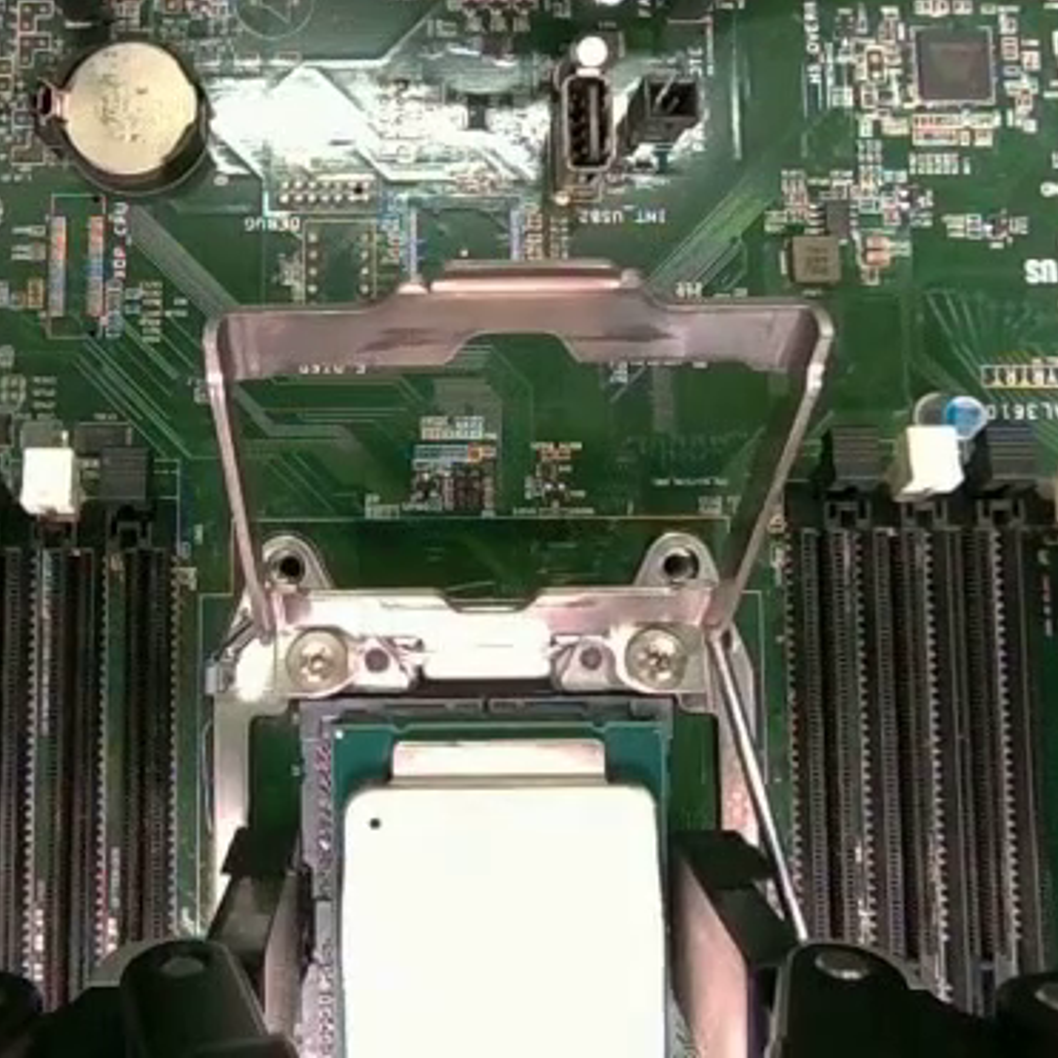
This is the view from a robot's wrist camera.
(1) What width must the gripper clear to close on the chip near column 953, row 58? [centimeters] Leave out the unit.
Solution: 1.2
